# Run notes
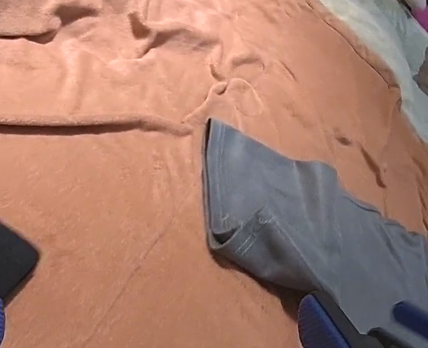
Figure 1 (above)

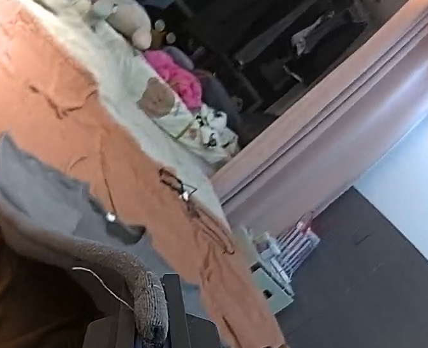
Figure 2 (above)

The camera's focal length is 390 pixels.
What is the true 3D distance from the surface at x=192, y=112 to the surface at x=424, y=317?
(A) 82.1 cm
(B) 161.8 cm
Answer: (B) 161.8 cm
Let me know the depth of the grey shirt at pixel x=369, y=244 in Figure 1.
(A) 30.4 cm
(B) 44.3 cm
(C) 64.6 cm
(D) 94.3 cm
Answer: (B) 44.3 cm
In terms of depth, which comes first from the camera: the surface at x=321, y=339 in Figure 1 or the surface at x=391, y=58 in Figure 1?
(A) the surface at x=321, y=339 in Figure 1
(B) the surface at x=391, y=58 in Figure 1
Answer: (A) the surface at x=321, y=339 in Figure 1
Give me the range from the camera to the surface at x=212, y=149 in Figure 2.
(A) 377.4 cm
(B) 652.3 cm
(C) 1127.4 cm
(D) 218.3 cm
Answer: (D) 218.3 cm
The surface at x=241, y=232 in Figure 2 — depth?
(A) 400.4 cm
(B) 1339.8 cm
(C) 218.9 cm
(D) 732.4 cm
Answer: (C) 218.9 cm
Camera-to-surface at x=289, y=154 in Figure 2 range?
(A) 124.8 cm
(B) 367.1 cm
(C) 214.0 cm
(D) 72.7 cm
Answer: (C) 214.0 cm
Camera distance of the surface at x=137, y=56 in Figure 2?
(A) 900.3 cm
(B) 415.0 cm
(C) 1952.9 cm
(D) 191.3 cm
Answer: (D) 191.3 cm
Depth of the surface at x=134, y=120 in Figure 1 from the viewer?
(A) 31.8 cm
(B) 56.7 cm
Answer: (A) 31.8 cm
